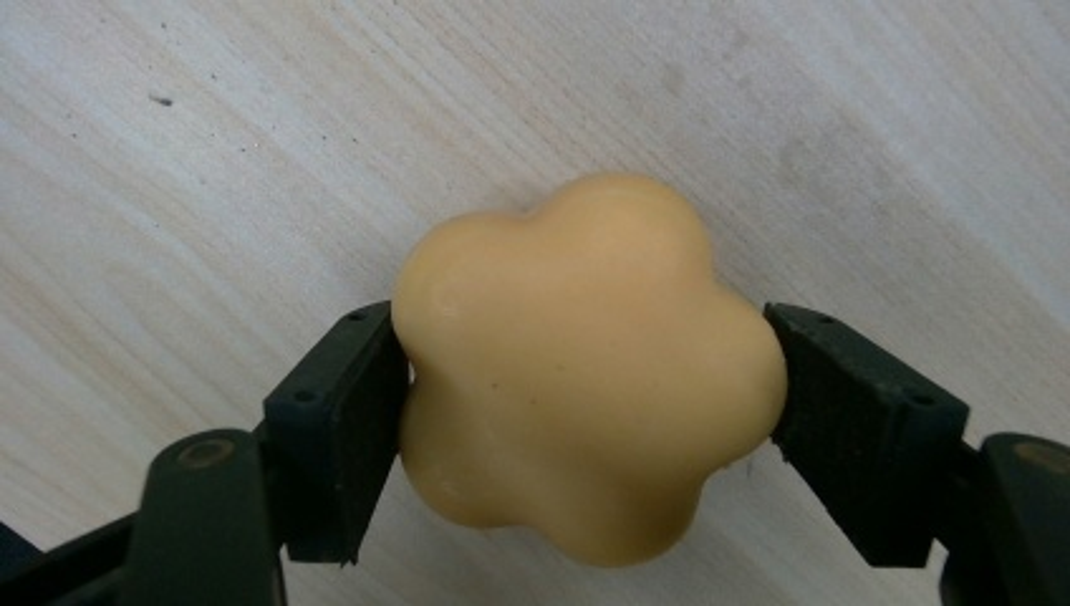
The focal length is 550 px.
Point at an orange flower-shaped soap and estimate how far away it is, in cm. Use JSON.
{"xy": [599, 387], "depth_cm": 7.4}
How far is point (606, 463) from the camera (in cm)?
7.5
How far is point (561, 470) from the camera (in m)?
0.077
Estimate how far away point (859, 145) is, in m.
0.109
